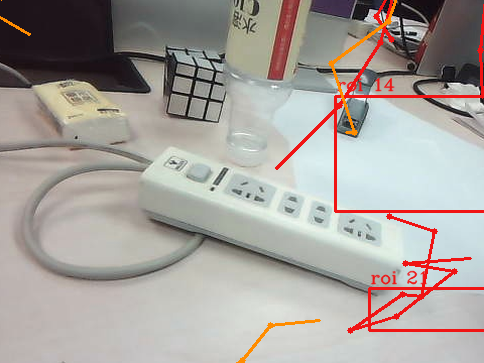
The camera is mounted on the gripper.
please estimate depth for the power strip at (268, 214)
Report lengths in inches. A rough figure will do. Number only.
13
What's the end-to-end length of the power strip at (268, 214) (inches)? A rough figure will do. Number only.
8
